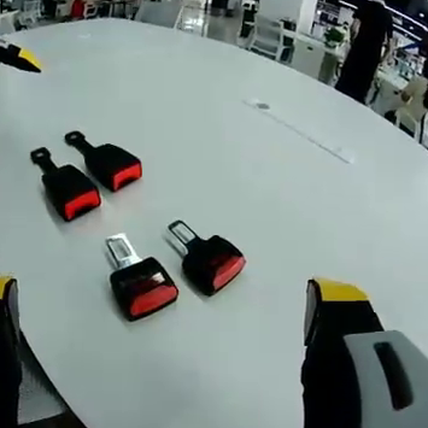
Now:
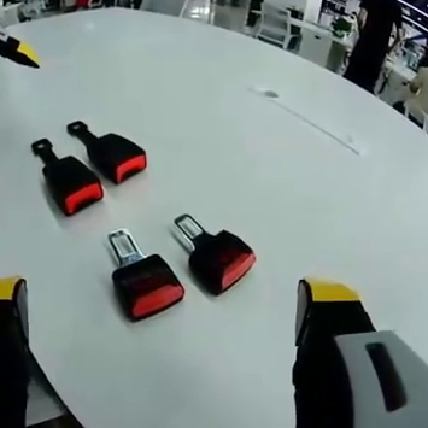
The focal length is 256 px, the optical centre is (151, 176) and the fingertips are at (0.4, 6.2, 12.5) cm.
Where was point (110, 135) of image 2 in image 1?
[107, 145]
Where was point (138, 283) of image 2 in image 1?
[134, 285]
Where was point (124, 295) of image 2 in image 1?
[122, 296]
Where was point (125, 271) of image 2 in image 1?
[123, 274]
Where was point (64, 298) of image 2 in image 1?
[64, 300]
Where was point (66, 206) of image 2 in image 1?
[65, 212]
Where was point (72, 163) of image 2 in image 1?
[71, 171]
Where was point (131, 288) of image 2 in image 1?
[129, 290]
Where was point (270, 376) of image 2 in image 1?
[265, 377]
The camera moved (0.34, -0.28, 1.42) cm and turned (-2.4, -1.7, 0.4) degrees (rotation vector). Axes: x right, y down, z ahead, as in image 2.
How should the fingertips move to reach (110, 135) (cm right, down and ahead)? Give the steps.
Same point in image 1: (107, 145)
Lens distortion: small
Corrected for the turn = (107, 145) rotated by (2.4, 1.7, -0.4) degrees = (114, 135)
Shift in x = 114 - 110 = 4 px, too small to triangulate
Depth by eye ≈ 34.3 cm
Right of the camera ≈ -5.7 cm
Down from the camera ≈ -5.6 cm
Offset = (right, down, depth) - fingertips = (-5.7, -5.6, 34.3) - (0.4, 6.2, 12.5) = (-6.1, -11.8, 21.8) cm
Would closing now pinch that exact spot? no
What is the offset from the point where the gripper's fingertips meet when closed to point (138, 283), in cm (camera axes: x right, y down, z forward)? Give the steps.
Same point in image 1: (134, 285)
Lens distortion: small
Corrected for the turn = (134, 285) rotated by (2.4, 1.7, -0.4) degrees = (143, 272)
Shift in y = 272 - 283 = -11 px
Pixels from centre = 272 - 176 = 96 px
Depth = (focal length × move down - pixels from centre × move ahead) / shift = (256 × (-0.28) - 96 × 1.42) / (-11) = (-71.68 - 136.32) / (-11) = -208 / (-11) = 18.9 cm
Right of the camera ≈ -1.1 cm
Down from the camera ≈ 8.5 cm
Offset = (right, down, depth) - fingertips = (-1.1, 8.5, 18.9) - (0.4, 6.2, 12.5) = (-1.5, 2.3, 6.4) cm
Would closing now pinch that exact spot? no
